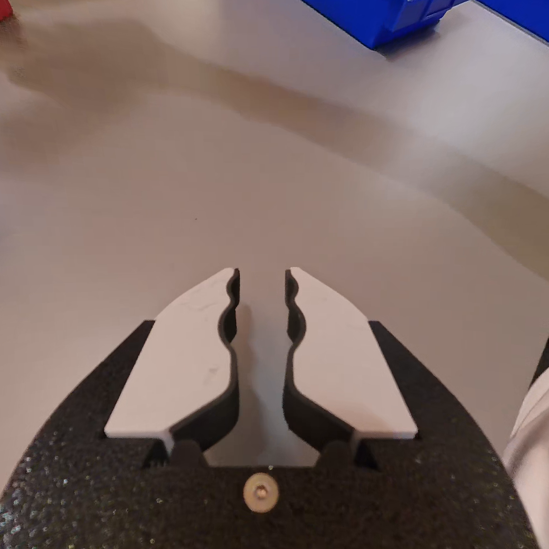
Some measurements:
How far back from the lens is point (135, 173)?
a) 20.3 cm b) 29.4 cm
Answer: a
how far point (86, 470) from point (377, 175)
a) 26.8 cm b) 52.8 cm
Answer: a
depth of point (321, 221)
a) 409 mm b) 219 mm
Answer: b
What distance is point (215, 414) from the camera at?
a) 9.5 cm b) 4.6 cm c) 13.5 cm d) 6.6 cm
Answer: d
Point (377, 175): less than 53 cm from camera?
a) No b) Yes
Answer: b
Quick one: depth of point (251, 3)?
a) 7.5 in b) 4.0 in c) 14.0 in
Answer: c
